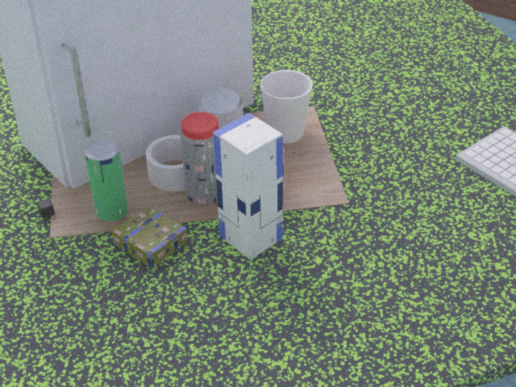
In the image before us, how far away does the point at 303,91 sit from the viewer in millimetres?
1562

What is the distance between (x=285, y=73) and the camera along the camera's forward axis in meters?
1.56

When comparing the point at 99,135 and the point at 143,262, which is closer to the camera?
the point at 143,262

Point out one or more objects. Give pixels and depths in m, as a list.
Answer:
- block [45,208]: 1.414 m
- jar [199,157]: 1.372 m

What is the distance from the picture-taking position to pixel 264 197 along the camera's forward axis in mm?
1295

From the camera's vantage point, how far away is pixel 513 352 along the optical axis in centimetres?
120.2

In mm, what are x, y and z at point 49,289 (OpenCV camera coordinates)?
(-311, 144, 1306)

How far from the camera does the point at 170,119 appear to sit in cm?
154.2

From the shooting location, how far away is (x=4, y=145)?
5.188ft

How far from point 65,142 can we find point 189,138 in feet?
0.70

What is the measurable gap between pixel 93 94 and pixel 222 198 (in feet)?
0.91

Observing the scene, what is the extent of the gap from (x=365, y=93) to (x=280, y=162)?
46.9cm

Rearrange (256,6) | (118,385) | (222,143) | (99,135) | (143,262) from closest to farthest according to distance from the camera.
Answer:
(118,385) < (222,143) < (143,262) < (99,135) < (256,6)

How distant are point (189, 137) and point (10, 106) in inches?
19.59

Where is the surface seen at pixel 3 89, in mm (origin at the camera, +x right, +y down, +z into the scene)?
(-500, -204, 1720)

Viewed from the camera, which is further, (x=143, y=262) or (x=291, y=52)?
(x=291, y=52)

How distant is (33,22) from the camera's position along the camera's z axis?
4.203ft

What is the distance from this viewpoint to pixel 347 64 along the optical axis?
1.77 m
